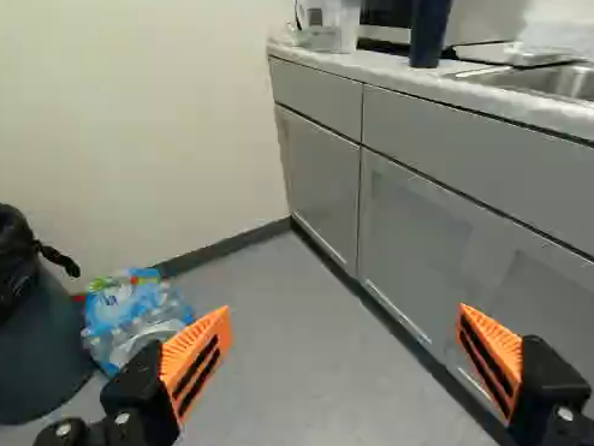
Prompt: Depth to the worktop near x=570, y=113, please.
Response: 37.0 cm

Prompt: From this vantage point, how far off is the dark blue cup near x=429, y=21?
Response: 61.4 cm

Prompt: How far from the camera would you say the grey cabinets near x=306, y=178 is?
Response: 122.7 cm

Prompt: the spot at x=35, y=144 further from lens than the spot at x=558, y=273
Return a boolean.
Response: true

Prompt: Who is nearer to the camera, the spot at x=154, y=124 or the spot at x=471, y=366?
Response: the spot at x=471, y=366

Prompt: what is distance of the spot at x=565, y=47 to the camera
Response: 75.5 cm

